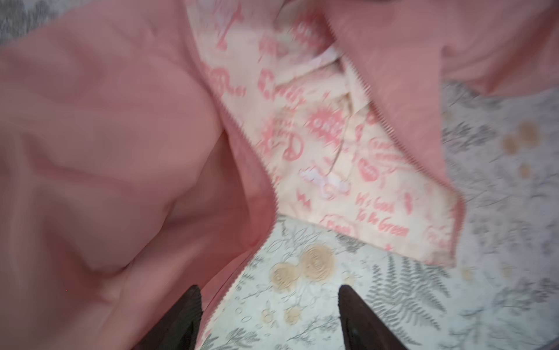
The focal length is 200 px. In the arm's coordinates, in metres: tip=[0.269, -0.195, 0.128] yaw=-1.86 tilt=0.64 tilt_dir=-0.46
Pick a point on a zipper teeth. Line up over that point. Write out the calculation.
Zipper teeth: pixel (461, 204)
Spot straight below the gripper: (255, 253)
Error right in the picture ≈ 0.265 m
Error up in the picture ≈ 0.051 m
Picture right, in the arm's axes = (cos(yaw), sin(yaw)) = (cos(-1.86), sin(-1.86)) = (-0.285, -0.958)
Picture up, in the arm's axes = (-sin(yaw), cos(yaw)) = (0.958, -0.285)
Move = error right · picture right + error up · picture up = 0.265 · (-0.285, -0.958) + 0.051 · (0.958, -0.285) = (-0.027, -0.268) m
Target = tip + move = (0.269, -0.195) + (-0.027, -0.268) = (0.242, -0.463) m
Distance to move = √((-0.027)² + (-0.268)²) = 0.269 m
Lined up to begin with (within 0.02 m)? 0.269 ≥ 0.02, so no
